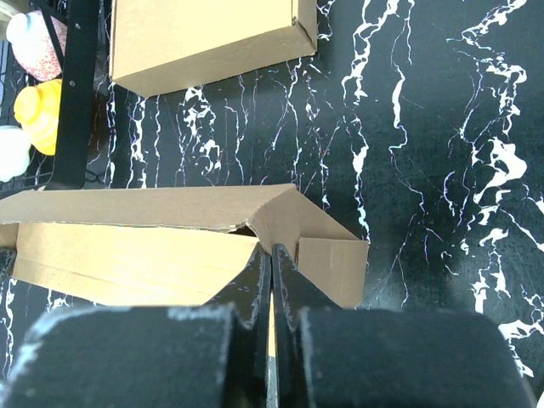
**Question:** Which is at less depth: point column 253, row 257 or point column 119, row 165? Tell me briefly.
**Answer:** Point column 253, row 257.

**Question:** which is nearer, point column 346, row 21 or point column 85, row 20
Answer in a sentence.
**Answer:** Pretty sure it's point column 346, row 21.

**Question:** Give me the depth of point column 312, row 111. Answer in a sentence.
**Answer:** The camera is 36.5 cm from point column 312, row 111.

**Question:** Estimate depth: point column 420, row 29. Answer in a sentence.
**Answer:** Point column 420, row 29 sits about 32.2 cm away.

